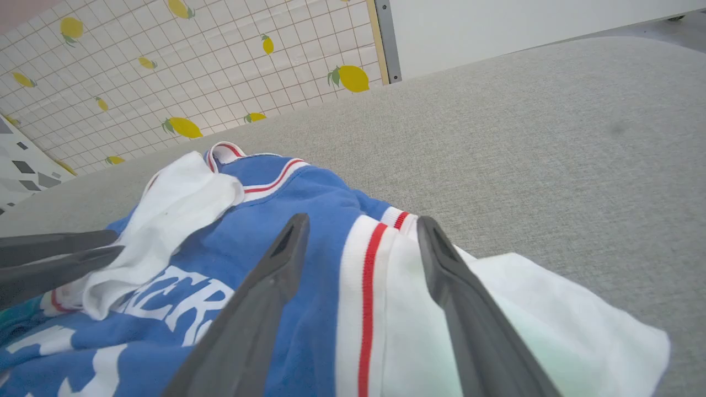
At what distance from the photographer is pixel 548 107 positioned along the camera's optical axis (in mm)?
212

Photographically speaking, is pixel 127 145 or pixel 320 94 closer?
pixel 320 94

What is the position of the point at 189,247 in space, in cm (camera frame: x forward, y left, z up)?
(17.9, 10.9, -3.3)

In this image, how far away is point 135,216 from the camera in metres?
0.205

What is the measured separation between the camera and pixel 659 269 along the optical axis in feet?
0.362

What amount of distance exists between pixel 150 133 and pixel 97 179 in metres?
0.656

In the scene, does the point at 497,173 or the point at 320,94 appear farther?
the point at 320,94

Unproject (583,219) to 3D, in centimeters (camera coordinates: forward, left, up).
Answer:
(13.6, -11.8, -1.1)

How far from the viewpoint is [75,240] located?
0.606ft

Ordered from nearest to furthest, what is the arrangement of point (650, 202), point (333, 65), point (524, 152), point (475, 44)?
point (650, 202) → point (524, 152) → point (333, 65) → point (475, 44)

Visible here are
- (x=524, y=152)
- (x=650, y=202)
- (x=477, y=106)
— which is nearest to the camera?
(x=650, y=202)

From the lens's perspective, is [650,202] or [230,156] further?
[230,156]

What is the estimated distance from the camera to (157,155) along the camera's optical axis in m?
0.377

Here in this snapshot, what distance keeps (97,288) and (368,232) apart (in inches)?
6.96

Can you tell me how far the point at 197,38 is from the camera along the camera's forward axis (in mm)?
719

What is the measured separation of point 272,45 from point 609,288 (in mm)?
842

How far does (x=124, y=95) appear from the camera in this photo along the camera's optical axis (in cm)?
81.7

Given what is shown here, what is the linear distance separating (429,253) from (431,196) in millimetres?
93

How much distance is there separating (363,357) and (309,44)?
812mm

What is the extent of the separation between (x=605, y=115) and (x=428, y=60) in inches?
33.69

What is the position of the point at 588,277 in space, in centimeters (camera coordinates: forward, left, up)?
(11.6, -10.3, -3.5)

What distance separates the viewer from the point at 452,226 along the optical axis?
6.02 inches

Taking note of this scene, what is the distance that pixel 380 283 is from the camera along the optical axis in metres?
0.104
